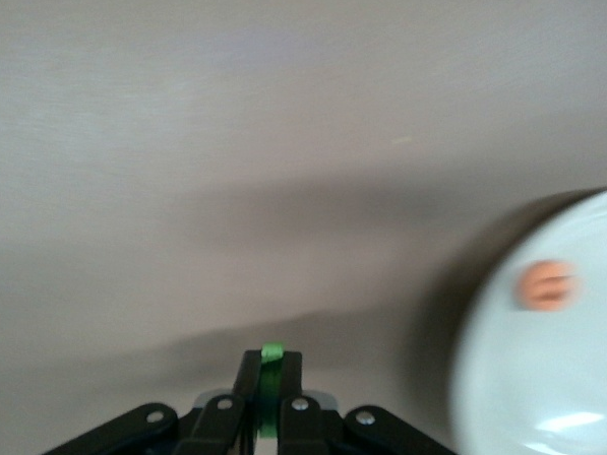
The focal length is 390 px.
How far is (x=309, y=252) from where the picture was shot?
0.642ft

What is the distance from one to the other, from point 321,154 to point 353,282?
0.217ft

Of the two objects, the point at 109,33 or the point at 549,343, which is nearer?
the point at 109,33

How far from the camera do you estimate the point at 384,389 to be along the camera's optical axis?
21.2cm

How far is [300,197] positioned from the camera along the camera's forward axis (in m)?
0.19

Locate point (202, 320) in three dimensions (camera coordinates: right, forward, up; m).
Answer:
(-0.051, 0.197, -0.047)

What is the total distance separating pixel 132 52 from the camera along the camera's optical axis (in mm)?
172

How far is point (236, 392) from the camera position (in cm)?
12.4

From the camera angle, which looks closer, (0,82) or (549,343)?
(0,82)

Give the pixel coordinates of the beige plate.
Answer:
(542, 404)

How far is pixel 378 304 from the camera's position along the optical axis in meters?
0.20

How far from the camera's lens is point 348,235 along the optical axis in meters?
0.20

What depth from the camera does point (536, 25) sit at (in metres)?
0.19

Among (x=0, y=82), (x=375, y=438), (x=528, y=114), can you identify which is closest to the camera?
(x=375, y=438)

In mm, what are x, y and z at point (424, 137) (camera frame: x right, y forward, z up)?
(58, 191, 43)

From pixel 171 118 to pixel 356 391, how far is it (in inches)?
6.61

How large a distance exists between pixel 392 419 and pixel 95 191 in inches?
6.22

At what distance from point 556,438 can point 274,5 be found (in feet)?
0.91
